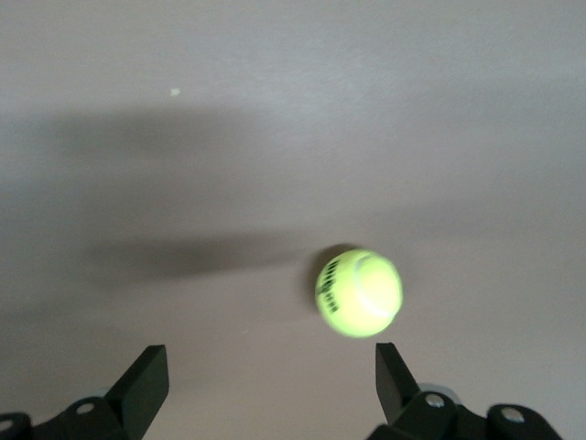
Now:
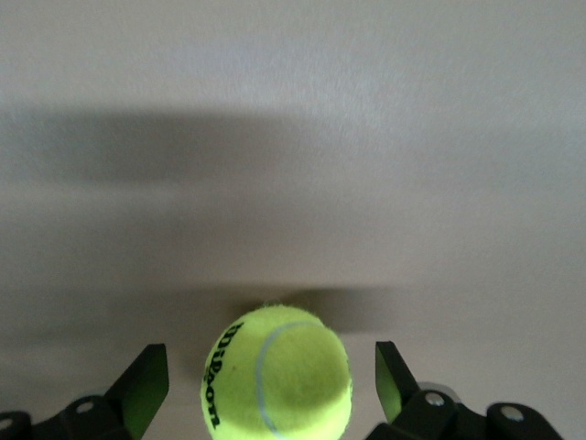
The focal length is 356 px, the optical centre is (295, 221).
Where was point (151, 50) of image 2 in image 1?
[277, 117]
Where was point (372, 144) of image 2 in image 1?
[397, 153]
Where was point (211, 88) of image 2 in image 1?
[310, 133]
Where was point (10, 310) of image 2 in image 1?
[204, 269]
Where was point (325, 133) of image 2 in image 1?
[372, 150]
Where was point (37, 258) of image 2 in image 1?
[218, 238]
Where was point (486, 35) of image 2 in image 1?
[456, 86]
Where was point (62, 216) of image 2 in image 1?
[232, 213]
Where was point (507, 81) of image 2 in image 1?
[470, 109]
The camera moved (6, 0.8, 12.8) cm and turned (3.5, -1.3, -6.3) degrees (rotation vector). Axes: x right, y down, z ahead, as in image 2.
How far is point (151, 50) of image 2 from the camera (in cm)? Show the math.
In image 1: (277, 117)
Lens distortion: small
Without the rotation = (277, 117) rotated by (-3.5, 1.3, 6.3) degrees = (295, 139)
Shift in x = 295 − 151 = 144 px
Pixels from centre = 295 − 295 = 0 px
Depth = (focal length × move right − pixels from centre × move ahead) ÷ shift = (356 × 6 − 0 × 12.8) ÷ 144 = (2136 − 0) ÷ 144 = 2136 ÷ 144 = 14.8 cm
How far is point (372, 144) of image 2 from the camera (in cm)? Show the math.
In image 1: (397, 153)
Lens distortion: small
Without the rotation = (397, 153) rotated by (-3.5, 1.3, 6.3) degrees = (411, 187)
Shift in y = 187 − 144 = 43 px
Pixels from centre = 187 − 221 = -34 px
Depth = (focal length × move down − pixels from centre × move ahead) ÷ shift = (356 × 0.8 − (-34) × 12.8) ÷ 43 = (284.8 − (-435.2)) ÷ 43 = 720 ÷ 43 = 16.7 cm
